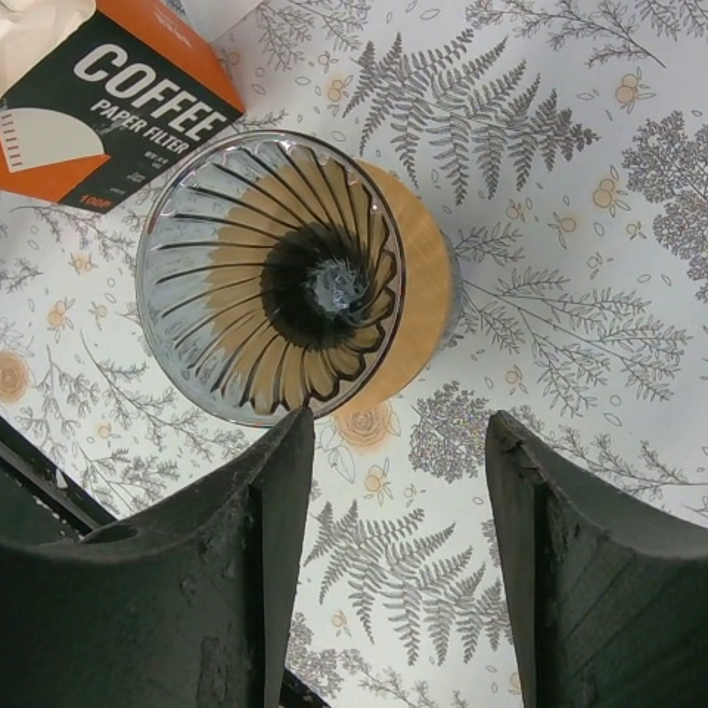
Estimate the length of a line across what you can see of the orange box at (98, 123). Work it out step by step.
Actual size ≈ 14.4 cm
Edges: (25, 195), (194, 32)
Apparent size = √((194 − 25)² + (195 − 32)²) = 235 px
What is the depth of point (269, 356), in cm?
25.2
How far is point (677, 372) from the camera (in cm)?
33.2
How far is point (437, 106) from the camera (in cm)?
35.7
